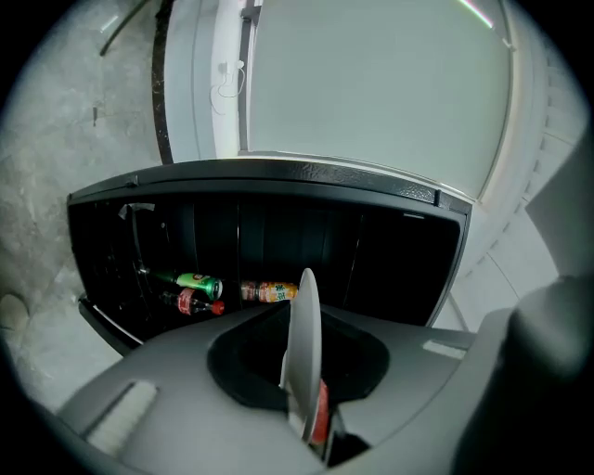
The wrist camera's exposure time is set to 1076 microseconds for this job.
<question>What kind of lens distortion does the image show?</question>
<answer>Fisheye, with dark rounded corners.</answer>
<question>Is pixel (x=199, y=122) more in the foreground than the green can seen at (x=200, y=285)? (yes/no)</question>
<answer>No</answer>
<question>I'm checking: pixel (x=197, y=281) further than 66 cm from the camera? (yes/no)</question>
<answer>No</answer>
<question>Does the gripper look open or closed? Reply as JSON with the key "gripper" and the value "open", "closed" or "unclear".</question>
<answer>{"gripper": "unclear"}</answer>
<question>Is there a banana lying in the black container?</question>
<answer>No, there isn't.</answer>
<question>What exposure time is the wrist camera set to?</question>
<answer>The wrist camera's exposure time is set to 1076 microseconds.</answer>
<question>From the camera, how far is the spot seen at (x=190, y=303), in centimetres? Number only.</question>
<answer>22.0</answer>
